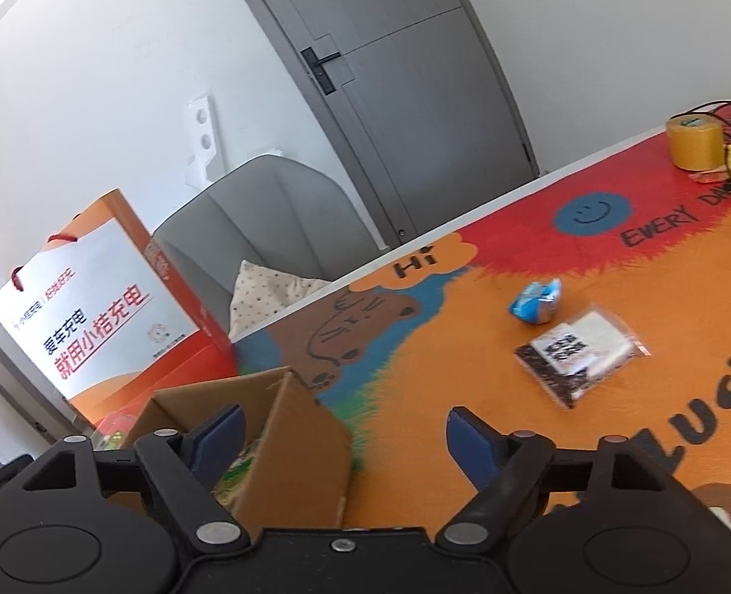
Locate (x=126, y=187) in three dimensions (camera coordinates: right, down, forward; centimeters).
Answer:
(-113.9, -54.0, 174.3)

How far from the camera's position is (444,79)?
1699 millimetres

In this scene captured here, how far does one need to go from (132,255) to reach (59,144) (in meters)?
1.874

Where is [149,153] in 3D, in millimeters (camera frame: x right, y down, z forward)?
(-990, -675, 1691)

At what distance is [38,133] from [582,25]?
2.348m

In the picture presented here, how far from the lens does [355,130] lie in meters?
1.780

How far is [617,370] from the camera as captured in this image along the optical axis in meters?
0.253

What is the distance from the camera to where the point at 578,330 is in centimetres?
26.7

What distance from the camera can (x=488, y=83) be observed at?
171.3 cm

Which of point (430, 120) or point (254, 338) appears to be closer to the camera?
point (254, 338)

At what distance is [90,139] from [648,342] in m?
2.172

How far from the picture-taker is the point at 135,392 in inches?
17.23

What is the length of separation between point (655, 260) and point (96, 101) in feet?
6.977

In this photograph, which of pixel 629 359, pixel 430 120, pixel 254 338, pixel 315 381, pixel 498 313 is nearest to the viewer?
pixel 629 359

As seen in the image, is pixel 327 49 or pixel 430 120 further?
pixel 430 120

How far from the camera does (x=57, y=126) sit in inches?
60.20

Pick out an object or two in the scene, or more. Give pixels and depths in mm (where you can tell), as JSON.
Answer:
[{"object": "clear black-and-white packet", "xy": [577, 353]}, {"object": "blue-wrapped snack", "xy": [538, 300], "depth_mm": 302}, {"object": "tape roll", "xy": [696, 139]}, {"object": "grey chair", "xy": [264, 221], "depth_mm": 943}]

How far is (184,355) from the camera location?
45.0 cm
